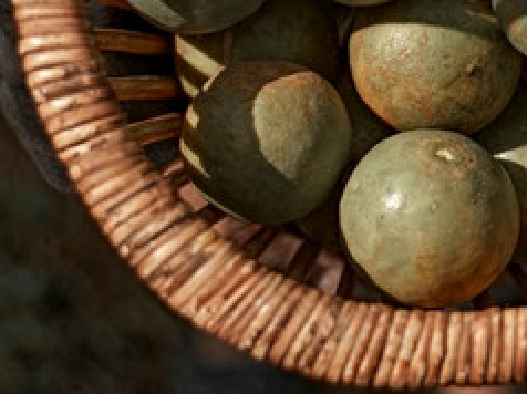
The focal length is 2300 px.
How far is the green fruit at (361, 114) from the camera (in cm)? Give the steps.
Endpoints: (342, 78), (389, 137)
Real size ~ 2.8 cm
Size in the image = sqrt((389 - 342)**2 + (137 - 78)**2) = 75 px
Distance from the camera = focal length * real size / size in the image = 2300 * 2.8 / 75 = 85.9 cm
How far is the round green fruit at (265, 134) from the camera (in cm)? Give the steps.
Endpoints: (180, 144), (352, 144)
Real size ~ 6.1 cm
Size in the image = 352 - 180 = 172 px
Distance from the camera = focal length * real size / size in the image = 2300 * 6.1 / 172 = 81.6 cm
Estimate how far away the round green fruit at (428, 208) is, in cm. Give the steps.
Endpoints: (338, 219), (520, 219)
Real size ~ 6.4 cm
Size in the image = 520 - 338 = 182 px
Distance from the camera = focal length * real size / size in the image = 2300 * 6.4 / 182 = 80.9 cm
